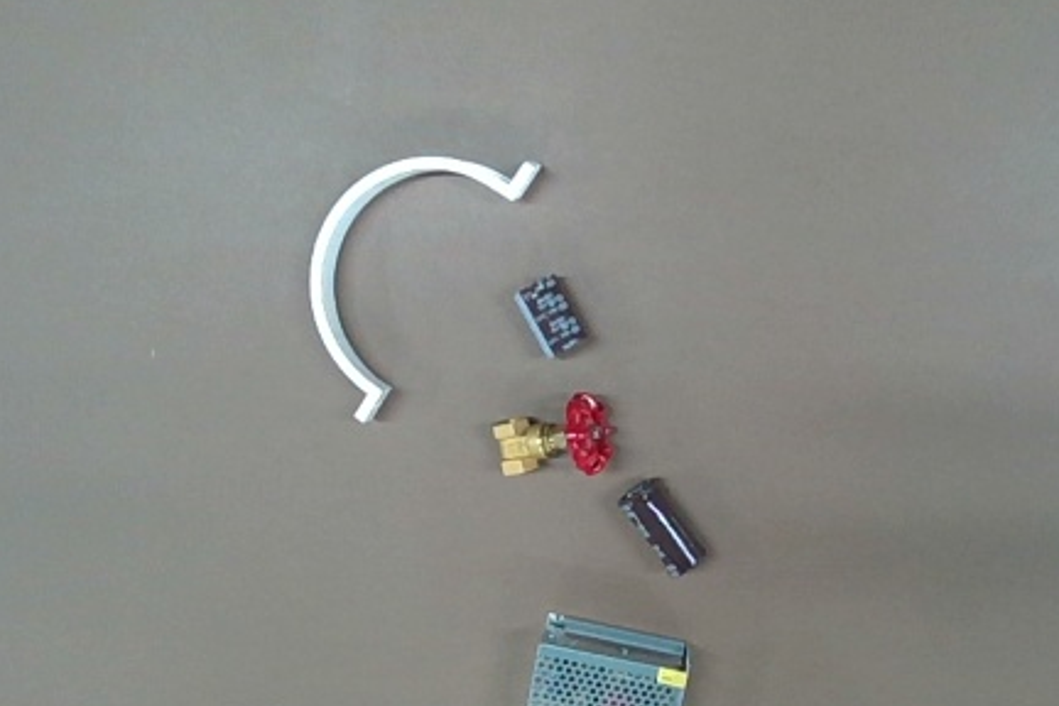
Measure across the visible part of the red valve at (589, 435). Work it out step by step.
Physical span ≈ 5.0 cm
Edge pixels: (589, 393), (589, 474)
Apparent span = 474 - 393 = 81 px
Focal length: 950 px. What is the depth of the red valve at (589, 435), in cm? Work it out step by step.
Depth = focal length × physical span / apparent span = 950 × 5.0 / 81 = 58.6 cm
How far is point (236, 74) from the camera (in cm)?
60.7
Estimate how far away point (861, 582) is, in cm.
63.7
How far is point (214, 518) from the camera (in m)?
0.653
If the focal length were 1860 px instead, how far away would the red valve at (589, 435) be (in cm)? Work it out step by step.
Depth = focal length × physical span / apparent span = 1860 × 5.0 / 81 = 114.8 cm
